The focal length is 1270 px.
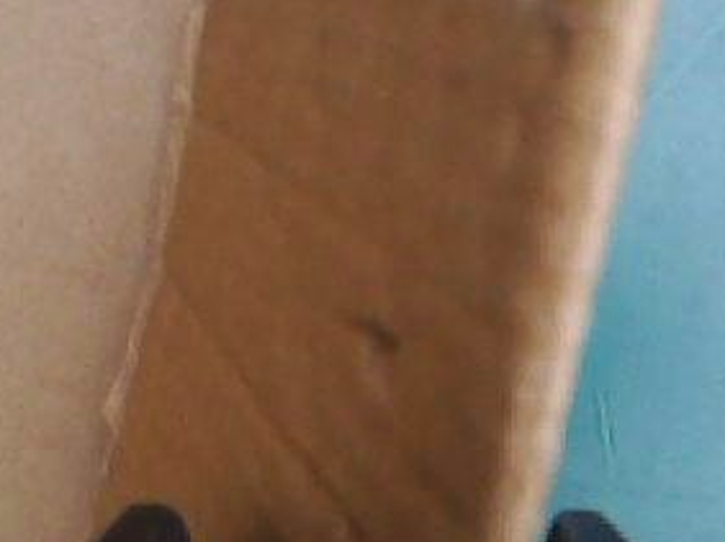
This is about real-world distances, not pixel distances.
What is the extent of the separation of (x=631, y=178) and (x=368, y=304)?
0.258 ft

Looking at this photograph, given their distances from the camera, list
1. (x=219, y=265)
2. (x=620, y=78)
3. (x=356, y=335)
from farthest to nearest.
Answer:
1. (x=219, y=265)
2. (x=356, y=335)
3. (x=620, y=78)

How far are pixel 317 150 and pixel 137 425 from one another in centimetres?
6.3

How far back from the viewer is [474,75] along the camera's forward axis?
0.102 metres

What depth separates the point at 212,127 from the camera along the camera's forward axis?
6.47 inches

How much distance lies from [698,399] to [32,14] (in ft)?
0.360

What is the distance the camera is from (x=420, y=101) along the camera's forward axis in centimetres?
11.0

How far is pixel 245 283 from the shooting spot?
0.473 ft

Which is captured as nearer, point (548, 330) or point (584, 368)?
point (548, 330)

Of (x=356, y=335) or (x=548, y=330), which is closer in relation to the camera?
(x=548, y=330)

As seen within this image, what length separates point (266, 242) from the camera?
140 millimetres

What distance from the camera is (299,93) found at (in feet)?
0.448

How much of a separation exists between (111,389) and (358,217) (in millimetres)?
77

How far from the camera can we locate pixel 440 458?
0.326 feet

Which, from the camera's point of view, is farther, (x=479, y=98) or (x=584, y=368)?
(x=584, y=368)

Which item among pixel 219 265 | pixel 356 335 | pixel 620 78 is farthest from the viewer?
pixel 219 265

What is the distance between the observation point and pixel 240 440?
13.9cm

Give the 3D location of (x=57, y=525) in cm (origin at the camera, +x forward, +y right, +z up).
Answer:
(18.6, -4.5, -3.7)

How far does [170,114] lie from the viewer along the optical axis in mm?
177

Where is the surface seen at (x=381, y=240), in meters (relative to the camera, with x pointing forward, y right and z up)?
(0.113, 0.002, 0.003)

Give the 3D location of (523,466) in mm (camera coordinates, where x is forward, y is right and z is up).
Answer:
(92, 12, -14)

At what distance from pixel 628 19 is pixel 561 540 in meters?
0.047
